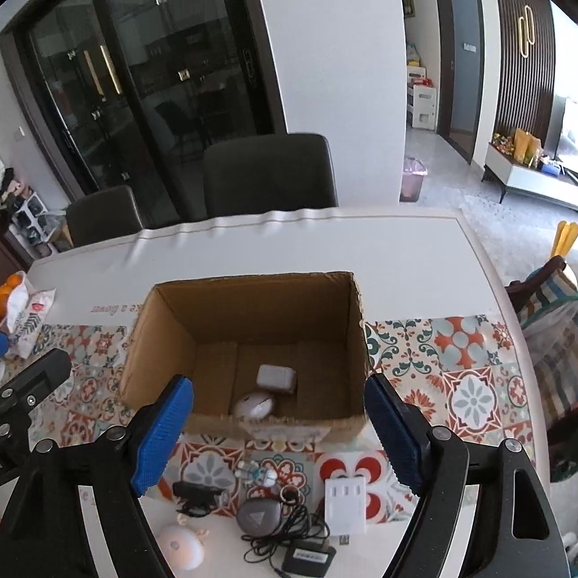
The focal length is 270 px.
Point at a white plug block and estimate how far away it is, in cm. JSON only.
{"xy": [345, 500], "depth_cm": 25.4}
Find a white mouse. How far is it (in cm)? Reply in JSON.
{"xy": [254, 406], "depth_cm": 32.6}
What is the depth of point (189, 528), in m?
0.263
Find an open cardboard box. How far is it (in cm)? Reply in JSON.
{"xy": [256, 307], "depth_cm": 31.8}
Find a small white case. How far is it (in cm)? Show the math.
Pixel: (276, 378)
Opposite edges: (257, 376), (296, 382)
Size in the image = √((296 - 257)² + (382 - 376)²) = 39 px
Actual size ≈ 4.9 cm
Distance = focal length × actual size / size in the image = 270 × 4.9 / 39 = 33.9 cm
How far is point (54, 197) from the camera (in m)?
1.417
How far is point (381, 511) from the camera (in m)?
0.249
